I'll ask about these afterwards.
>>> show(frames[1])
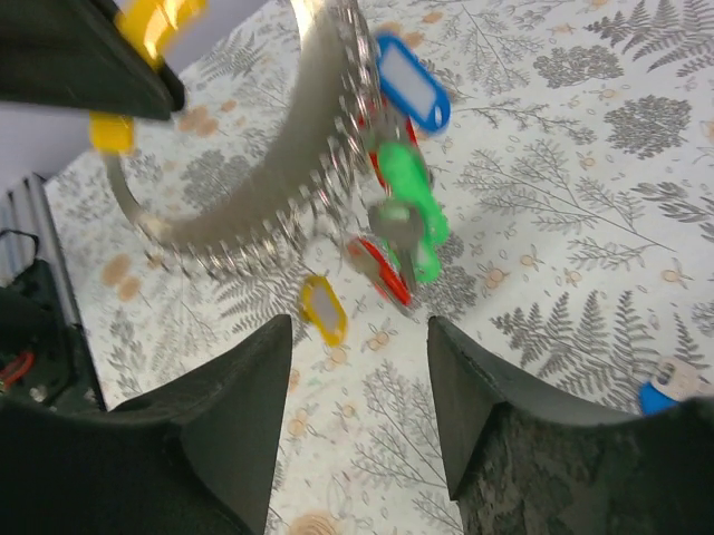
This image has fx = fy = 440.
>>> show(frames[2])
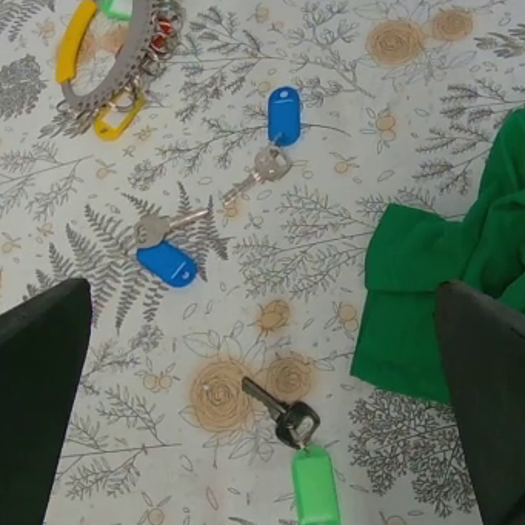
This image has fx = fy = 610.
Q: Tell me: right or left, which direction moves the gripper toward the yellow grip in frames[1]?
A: Left.
